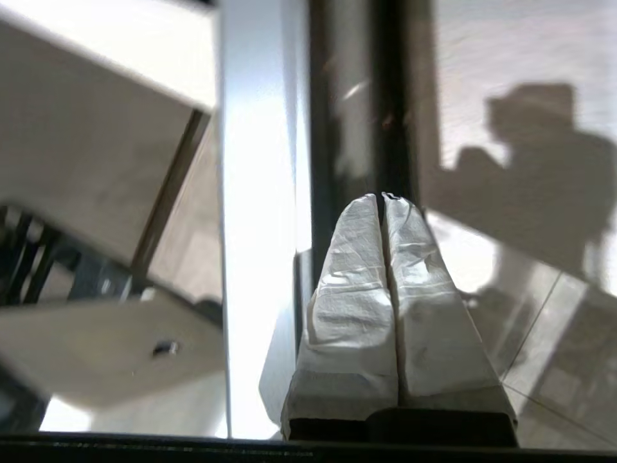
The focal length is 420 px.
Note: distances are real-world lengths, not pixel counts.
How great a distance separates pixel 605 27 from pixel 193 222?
1.326 m

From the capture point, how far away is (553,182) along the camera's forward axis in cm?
33.5

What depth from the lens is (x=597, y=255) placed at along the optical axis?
321 millimetres

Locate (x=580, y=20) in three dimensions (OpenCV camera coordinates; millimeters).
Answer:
(226, -176, 324)

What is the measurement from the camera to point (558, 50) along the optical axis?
332mm

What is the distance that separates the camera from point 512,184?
1.146 ft

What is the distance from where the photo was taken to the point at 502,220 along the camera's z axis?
0.352m

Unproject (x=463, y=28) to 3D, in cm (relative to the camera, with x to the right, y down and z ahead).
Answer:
(14.1, -18.5, 36.5)

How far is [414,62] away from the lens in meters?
0.384

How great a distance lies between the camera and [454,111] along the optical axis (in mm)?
369

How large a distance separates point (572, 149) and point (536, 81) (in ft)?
0.218

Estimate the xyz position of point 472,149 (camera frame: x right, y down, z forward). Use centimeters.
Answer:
(14.8, -7.4, 36.3)

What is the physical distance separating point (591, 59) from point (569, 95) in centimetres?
3.2

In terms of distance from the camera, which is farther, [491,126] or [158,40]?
[158,40]

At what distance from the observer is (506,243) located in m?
0.350

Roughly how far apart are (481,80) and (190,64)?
1.078 feet

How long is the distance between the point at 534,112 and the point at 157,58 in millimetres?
429

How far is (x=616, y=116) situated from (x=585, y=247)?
109mm

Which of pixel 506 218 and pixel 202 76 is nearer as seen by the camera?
pixel 506 218

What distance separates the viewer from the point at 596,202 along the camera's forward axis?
32.2 cm

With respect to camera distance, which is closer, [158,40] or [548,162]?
[548,162]
